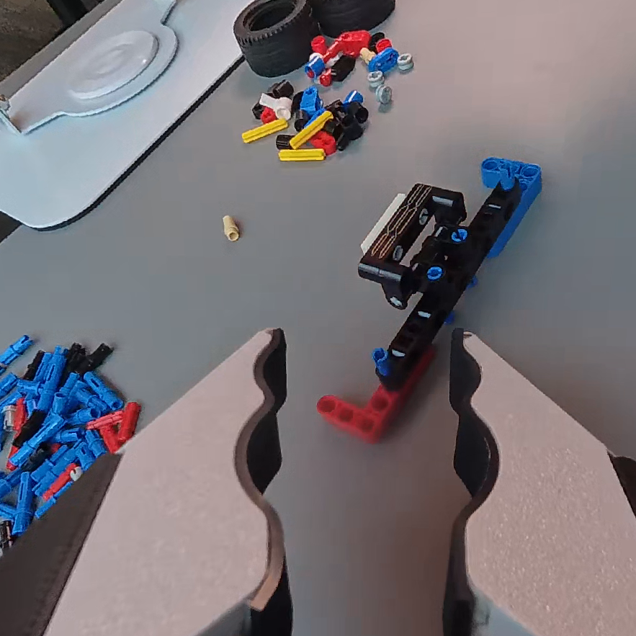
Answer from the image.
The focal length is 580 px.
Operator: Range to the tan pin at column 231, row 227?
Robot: 26.3 centimeters
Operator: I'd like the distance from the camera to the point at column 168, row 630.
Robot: 6.5 centimeters
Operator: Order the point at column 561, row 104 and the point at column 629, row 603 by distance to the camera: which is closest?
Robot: The point at column 629, row 603
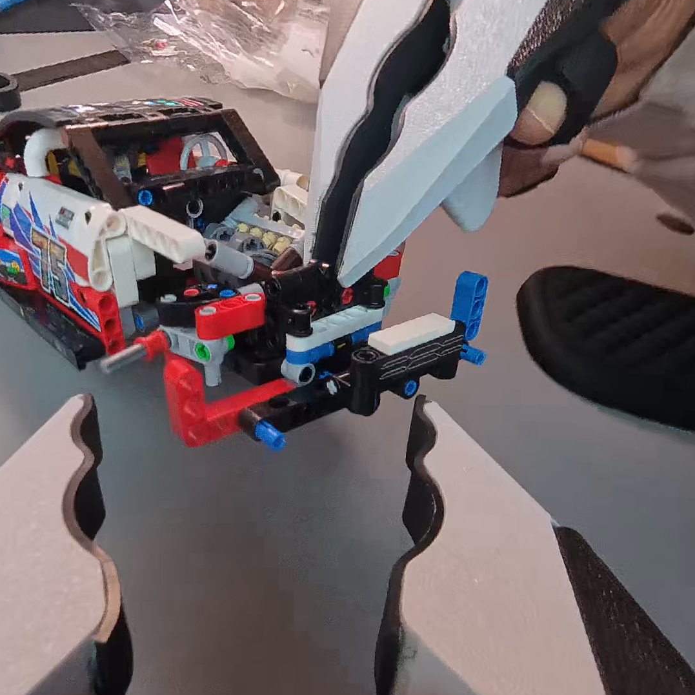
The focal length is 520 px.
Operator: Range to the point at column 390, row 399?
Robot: 28.5 centimeters
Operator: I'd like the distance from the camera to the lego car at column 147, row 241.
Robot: 16.4 centimeters
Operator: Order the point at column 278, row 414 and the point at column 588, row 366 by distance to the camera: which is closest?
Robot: The point at column 278, row 414
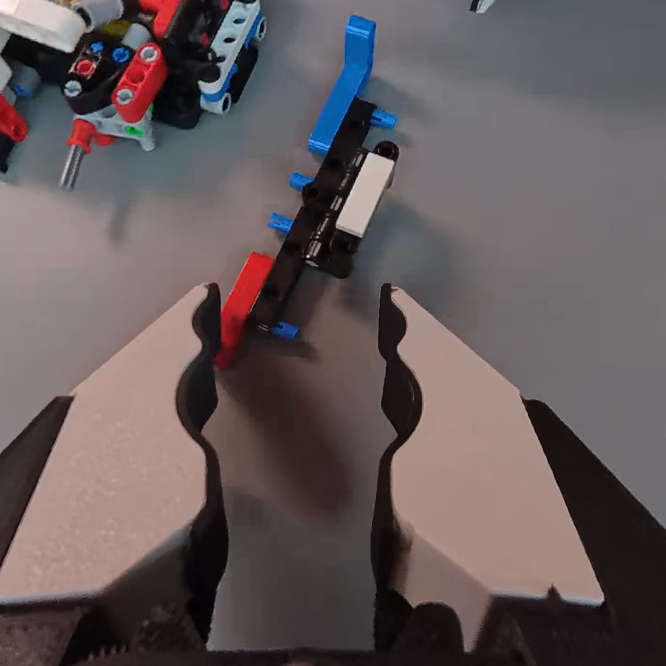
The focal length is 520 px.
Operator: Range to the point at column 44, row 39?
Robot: 14.0 centimeters
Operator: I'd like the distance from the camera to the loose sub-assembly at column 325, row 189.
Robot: 16.5 centimeters
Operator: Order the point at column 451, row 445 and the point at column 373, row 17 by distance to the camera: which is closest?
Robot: The point at column 451, row 445
